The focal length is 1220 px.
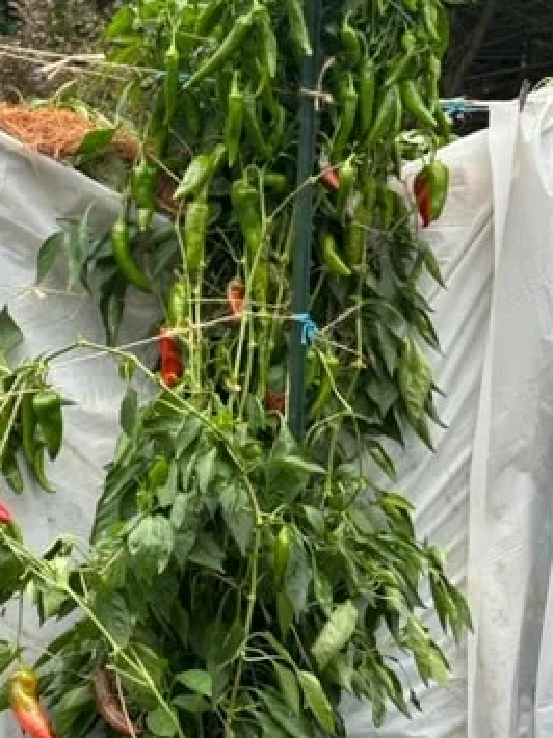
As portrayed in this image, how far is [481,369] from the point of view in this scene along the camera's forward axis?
2.90 m

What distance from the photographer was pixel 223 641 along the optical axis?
2.23 meters

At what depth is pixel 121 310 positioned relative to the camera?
8.20 ft

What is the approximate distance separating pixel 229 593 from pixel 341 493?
0.99 ft

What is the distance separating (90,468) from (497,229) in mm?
1102

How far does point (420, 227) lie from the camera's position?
2750 millimetres

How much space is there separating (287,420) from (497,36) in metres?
5.64

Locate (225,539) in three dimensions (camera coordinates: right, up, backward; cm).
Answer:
(-9, -31, -219)

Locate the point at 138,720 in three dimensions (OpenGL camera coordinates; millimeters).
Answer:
(-254, -646, -2219)

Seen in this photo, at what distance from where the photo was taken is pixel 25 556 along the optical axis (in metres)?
2.15

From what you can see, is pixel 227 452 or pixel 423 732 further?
pixel 423 732

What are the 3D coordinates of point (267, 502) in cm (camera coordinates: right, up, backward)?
(-2, -24, -222)

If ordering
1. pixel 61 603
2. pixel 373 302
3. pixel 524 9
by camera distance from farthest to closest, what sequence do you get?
pixel 524 9
pixel 373 302
pixel 61 603

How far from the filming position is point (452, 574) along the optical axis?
9.38 feet

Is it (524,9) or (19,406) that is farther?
(524,9)

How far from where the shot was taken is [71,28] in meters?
4.31

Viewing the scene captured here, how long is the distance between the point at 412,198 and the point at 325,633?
99cm

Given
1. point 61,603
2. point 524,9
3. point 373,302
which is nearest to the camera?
point 61,603

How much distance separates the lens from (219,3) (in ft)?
7.54

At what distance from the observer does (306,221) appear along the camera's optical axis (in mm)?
2351

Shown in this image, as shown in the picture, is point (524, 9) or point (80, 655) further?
point (524, 9)

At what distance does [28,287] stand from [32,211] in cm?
16

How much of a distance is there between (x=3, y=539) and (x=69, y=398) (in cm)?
46
